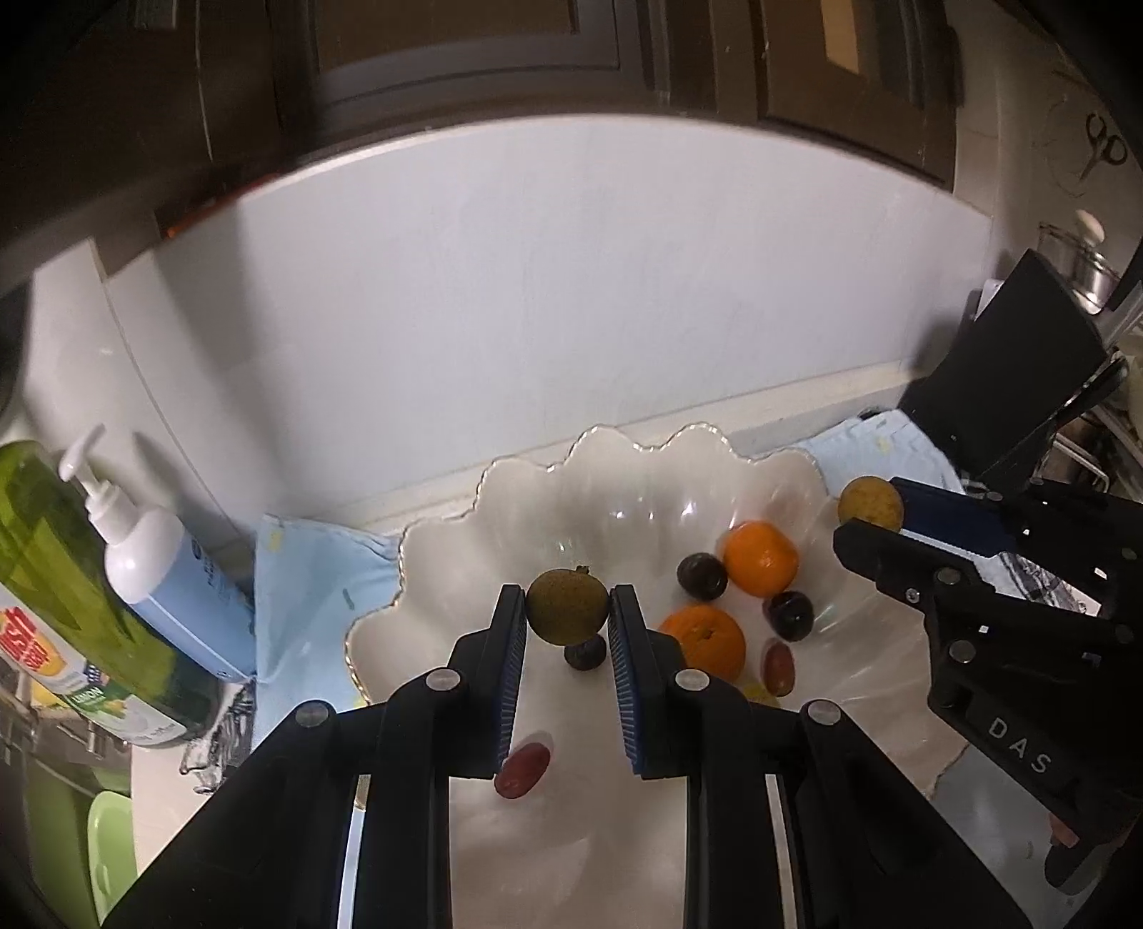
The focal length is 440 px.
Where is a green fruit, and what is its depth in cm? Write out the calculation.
Position in the image: (565, 601)
Endpoints: (564, 569), (571, 644)
Apparent size = √((571 − 564)² + (644 − 569)²) = 75 px
Physical size ≈ 2.1 cm
Depth = focal length × physical size ÷ apparent size = 440 × 2.1 ÷ 75 = 12.3 cm
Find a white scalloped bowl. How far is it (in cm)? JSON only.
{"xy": [589, 850], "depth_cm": 14.6}
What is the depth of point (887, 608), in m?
0.180
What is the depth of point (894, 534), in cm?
10.7
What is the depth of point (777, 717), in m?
0.069
